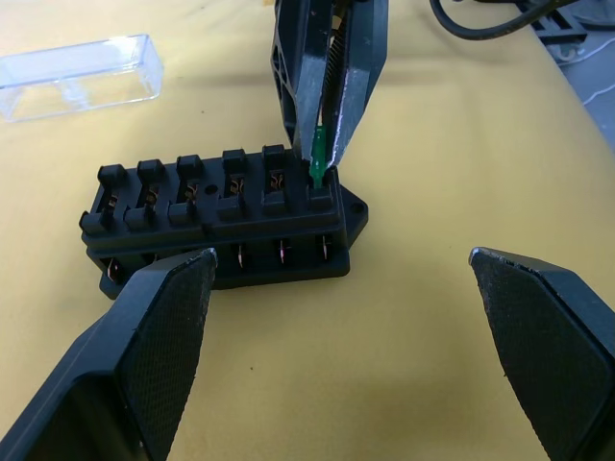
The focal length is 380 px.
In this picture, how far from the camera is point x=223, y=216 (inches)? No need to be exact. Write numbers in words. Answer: Five inches.
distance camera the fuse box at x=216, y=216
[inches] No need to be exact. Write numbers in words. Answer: Five inches.
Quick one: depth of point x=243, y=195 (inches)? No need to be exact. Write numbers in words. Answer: Five inches.
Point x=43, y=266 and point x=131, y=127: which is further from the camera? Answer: Point x=131, y=127.
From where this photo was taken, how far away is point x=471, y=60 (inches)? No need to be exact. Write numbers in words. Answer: Eight inches.
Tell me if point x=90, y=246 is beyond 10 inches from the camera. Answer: Nope.
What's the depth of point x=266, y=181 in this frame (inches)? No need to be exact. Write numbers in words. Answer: Five inches.
